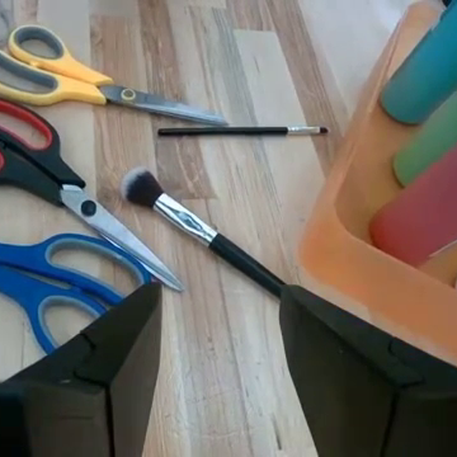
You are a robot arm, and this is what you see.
- If the camera stays put, does the fluffy-tipped brush at (x=142, y=192) need to go right or left to end up horizontally centred?
[A] left
[B] right
- [B]
- Would a 300 millimeters forward shift leave the gripper's fingertips beyond the fluffy-tipped brush at (x=142, y=192)?
[A] Yes
[B] No
- [A]
